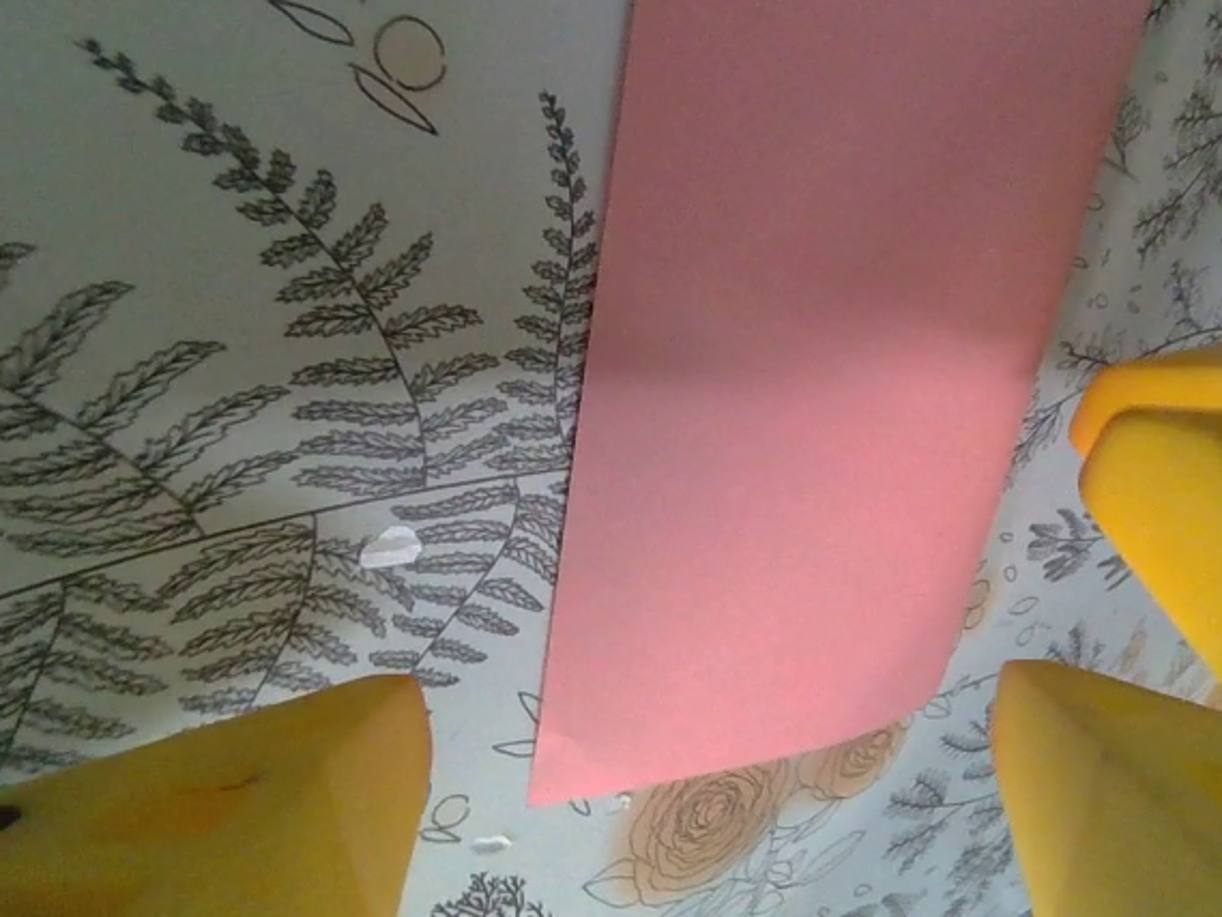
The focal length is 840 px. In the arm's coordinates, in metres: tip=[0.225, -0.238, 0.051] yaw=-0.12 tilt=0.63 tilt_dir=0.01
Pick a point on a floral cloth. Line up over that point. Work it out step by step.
Floral cloth: pixel (303, 177)
Spot straight below the gripper: (563, 569)
Gap right in the picture ≈ -0.025 m
Gap up in the picture ≈ 0.057 m
Picture right, in the arm's axes = (cos(yaw), sin(yaw)) = (cos(-0.12), sin(-0.12)) = (0.993, -0.120)
Picture up, in the arm's axes = (-sin(yaw), cos(yaw)) = (0.120, 0.993)
Move = gap right × picture right + gap up × picture up = -0.025 × (0.993, -0.120) + 0.057 × (0.120, 0.993) = (-0.018, 0.060) m
Target = tip + move = (0.225, -0.238) + (-0.018, 0.060) = (0.207, -0.178) m
Distance to move = √((-0.018)² + 0.060²) = 0.063 m
Already lined up (within 0.02 m)? 0.063 ≥ 0.02, so no
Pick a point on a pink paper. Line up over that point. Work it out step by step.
Pink paper: pixel (875, 74)
Spot straight below the gripper: (563, 569)
Gap right in the picture ≈ 0.054 m
Gap up in the picture ≈ 0.066 m
Picture right, in the arm's axes = (cos(yaw), sin(yaw)) = (cos(-0.12), sin(-0.12)) = (0.993, -0.120)
Picture up, in the arm's axes = (-sin(yaw), cos(yaw)) = (0.120, 0.993)
Move = gap right × picture right + gap up × picture up = 0.054 × (0.993, -0.120) + 0.066 × (0.120, 0.993) = (0.062, 0.059) m
Target = tip + move = (0.225, -0.238) + (0.062, 0.059) = (0.287, -0.179) m
Distance to move = √(0.062² + 0.059²) = 0.086 m
Already lined up (within 0.02 m)? 0.086 ≥ 0.02, so no
